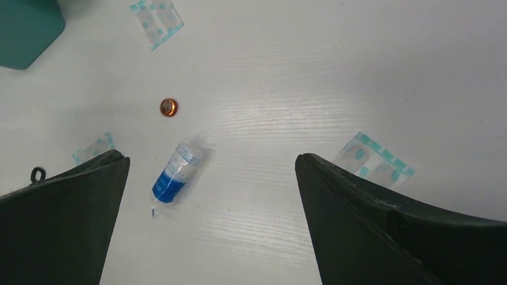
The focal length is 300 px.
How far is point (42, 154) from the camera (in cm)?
52.7
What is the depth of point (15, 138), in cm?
56.7
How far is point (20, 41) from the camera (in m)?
0.507
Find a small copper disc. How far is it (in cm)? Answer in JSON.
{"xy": [168, 106], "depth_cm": 41.1}
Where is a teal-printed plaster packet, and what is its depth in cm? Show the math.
Pixel: (154, 9)
Edge pixels: (140, 24), (174, 6)
Size in pixels = sqrt((174 - 140)^2 + (24 - 6)^2) = 38 px
Real size ≈ 6.0 cm
Depth = focal length * real size / size in pixels = 300 * 6.0 / 38 = 47.4 cm
